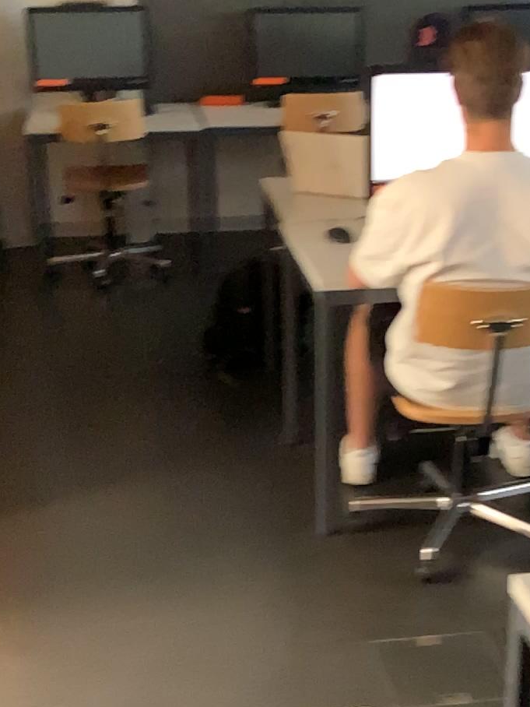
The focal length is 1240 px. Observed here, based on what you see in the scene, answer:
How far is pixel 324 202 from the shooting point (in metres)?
4.66

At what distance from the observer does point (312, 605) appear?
3.01 meters

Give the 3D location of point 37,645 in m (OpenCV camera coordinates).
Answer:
(-0.52, 0.67, 2.85)

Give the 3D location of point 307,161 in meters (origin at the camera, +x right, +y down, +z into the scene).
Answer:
(0.17, -0.76, 4.94)

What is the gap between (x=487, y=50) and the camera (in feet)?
12.8

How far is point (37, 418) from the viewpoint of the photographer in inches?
166

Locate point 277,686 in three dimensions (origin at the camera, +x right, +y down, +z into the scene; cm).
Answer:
(3, 73, 267)

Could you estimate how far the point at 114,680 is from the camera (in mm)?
2713

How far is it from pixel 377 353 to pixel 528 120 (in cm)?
85

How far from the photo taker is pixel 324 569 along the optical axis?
318 cm

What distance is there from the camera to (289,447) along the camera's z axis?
3978 millimetres

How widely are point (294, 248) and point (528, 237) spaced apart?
6.01 feet

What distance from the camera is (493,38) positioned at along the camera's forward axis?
394 cm

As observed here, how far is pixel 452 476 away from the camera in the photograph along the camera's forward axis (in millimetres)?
3503
